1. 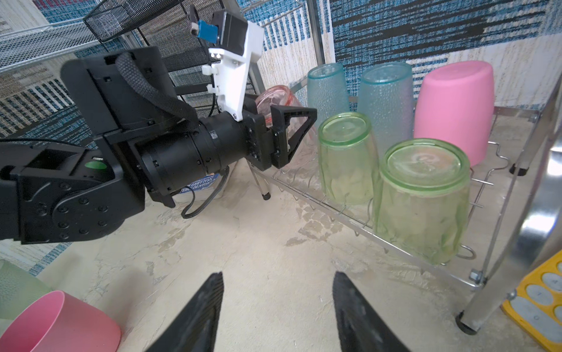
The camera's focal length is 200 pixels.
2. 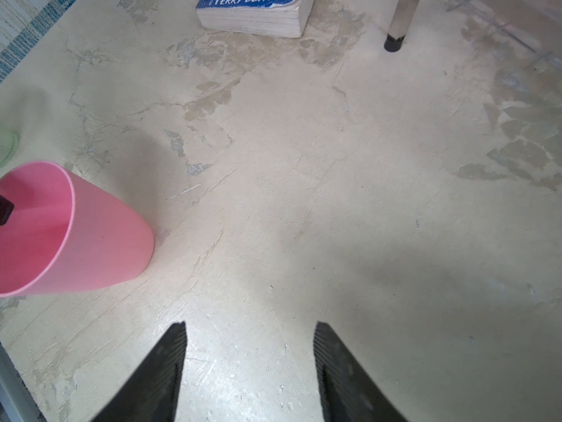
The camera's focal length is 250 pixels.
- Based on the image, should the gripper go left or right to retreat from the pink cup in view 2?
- right
